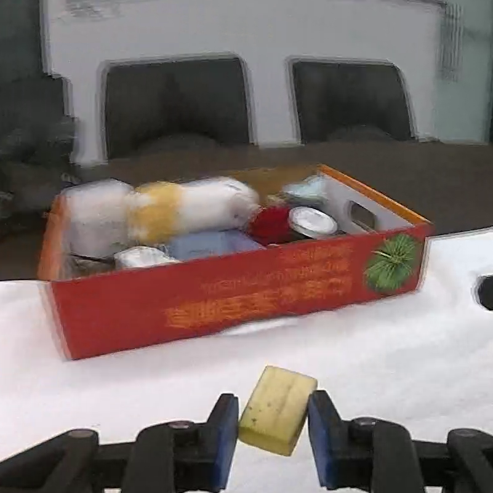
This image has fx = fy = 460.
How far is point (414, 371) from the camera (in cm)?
32.1
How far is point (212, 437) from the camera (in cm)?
10.3
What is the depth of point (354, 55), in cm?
273.2
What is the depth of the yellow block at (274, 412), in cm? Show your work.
True size: about 2.7 cm
Edges: (262, 450), (289, 370)
Size in pixels = sqrt((289 - 262)^2 + (450 - 370)^2) = 84 px
Depth = focal length * true size / size in pixels = 460 * 2.7 / 84 = 14.8 cm
